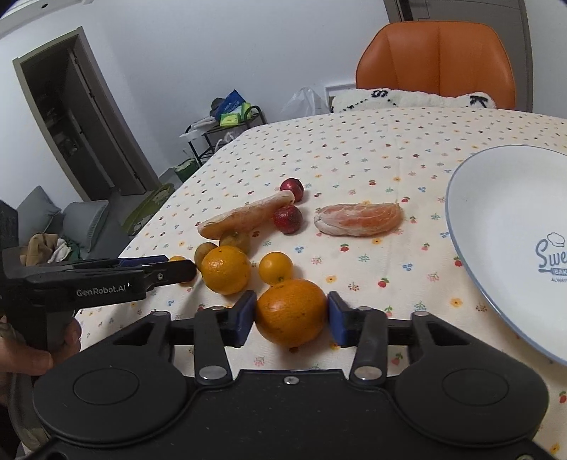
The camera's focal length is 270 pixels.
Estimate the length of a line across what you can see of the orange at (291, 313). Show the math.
True span: about 3.8 cm
Opposite edges: (291, 279), (291, 347)
Span in pixels = 347 - 279 = 68 px
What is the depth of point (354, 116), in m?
0.404
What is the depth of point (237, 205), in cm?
29.9
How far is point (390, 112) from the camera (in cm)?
38.1
